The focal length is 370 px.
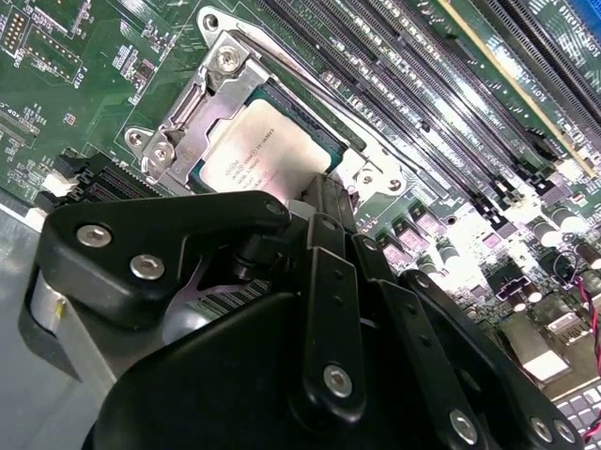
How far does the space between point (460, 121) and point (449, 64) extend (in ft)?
0.073

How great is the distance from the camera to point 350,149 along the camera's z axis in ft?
0.480

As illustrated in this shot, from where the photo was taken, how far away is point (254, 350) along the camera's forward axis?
0.235ft

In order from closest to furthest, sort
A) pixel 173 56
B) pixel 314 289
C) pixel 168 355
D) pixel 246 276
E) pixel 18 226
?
pixel 168 355 < pixel 314 289 < pixel 246 276 < pixel 173 56 < pixel 18 226

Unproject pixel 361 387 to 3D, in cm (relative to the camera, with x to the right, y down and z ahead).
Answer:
(1.1, 2.9, 6.6)

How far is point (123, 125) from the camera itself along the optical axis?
0.153 metres

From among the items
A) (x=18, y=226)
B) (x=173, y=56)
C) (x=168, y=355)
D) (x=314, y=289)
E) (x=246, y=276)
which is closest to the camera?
(x=168, y=355)

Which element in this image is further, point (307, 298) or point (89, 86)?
point (89, 86)

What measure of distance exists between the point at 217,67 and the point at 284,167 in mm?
44

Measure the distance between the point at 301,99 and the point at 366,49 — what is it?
2.9cm

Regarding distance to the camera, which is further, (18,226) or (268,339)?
(18,226)

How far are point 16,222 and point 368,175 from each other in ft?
0.520

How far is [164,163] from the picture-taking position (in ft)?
0.505

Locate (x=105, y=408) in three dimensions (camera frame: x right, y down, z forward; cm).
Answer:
(-2.8, 2.7, 5.4)

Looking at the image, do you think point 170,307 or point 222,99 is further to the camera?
point 222,99

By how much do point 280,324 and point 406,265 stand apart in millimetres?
113

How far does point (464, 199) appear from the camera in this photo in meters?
0.161

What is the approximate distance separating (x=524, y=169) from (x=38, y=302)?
16.6 cm

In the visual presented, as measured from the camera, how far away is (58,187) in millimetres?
147

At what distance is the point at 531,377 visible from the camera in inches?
6.81

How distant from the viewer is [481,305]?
0.619 ft

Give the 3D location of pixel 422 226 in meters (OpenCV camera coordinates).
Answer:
(0.053, 0.002, 0.161)

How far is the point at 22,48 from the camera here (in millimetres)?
141
